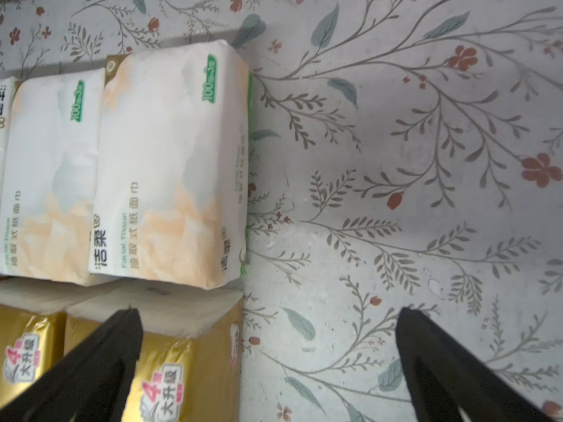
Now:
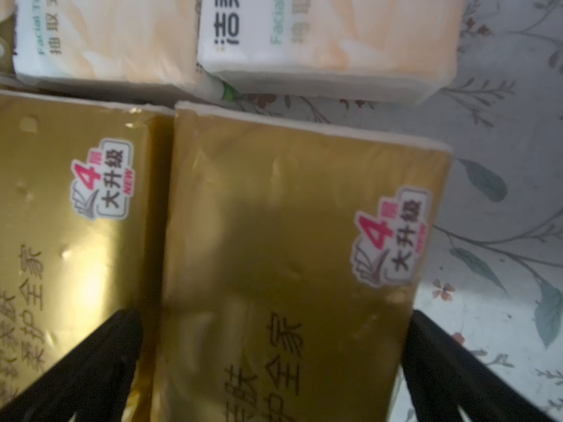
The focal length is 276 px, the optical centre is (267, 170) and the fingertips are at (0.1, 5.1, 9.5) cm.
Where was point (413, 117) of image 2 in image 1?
[250, 277]
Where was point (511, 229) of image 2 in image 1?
[322, 362]
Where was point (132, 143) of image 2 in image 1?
[40, 334]
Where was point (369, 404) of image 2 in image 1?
out of view
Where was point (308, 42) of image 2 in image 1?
[138, 268]
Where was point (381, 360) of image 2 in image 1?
out of view
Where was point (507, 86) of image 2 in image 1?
[305, 256]
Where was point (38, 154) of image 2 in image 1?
out of view
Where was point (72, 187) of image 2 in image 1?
[4, 363]
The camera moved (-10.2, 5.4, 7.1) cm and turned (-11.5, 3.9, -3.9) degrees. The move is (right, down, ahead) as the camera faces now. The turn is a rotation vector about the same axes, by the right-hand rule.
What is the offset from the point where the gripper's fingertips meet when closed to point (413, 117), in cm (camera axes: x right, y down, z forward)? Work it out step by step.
Same point in image 1: (250, 277)
Lens distortion: small
Without the rotation = (250, 277) rotated by (11.5, -3.9, 3.9) degrees = (227, 216)
Shift in x = 227 - 413 = -186 px
Pixels from centre = 227 - 267 = -40 px
Depth = (focal length · move right - pixels from centre · move ahead) / shift = (276 · (-10.2) - (-40) · 7.1) / (-186) = (-2815.2 - (-284)) / (-186) = -2531.2 / (-186) = 13.6 cm
Right of the camera = (x - centre x) · depth / focal length = (413 - 267) · 13.6 / 276 = 7.2 cm
Down from the camera = (y - centre y) · depth / focal length = (117 - 170) · 13.6 / 276 = -2.6 cm
From the fingertips = (right, down, depth) - fingertips = (7.2, -2.6, 13.6) - (0.1, 5.1, 9.5) = (7.1, -7.7, 4.1) cm
Would closing now pinch that exact spot? no
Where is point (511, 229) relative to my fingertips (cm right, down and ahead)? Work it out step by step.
Same point in image 1: (322, 362)
Lens distortion: small
Without the rotation = (322, 362) rotated by (11.5, -3.9, 3.9) degrees = (288, 290)
Shift in x = 288 - 511 = -223 px
Pixels from centre = 288 - 267 = 21 px
Depth = (focal length · move right - pixels from centre · move ahead) / shift = (276 · (-10.2) - 21 · 7.1) / (-223) = (-2815.2 - 149.1) / (-223) = -2964.3 / (-223) = 13.3 cm
Right of the camera = (x - centre x) · depth / focal length = (511 - 267) · 13.3 / 276 = 11.8 cm
Down from the camera = (y - centre y) · depth / focal length = (229 - 170) · 13.3 / 276 = 2.8 cm
From the fingertips = (right, down, depth) - fingertips = (11.8, 2.8, 13.3) - (0.1, 5.1, 9.5) = (11.7, -2.3, 3.8) cm
Would closing now pinch that exact spot? no
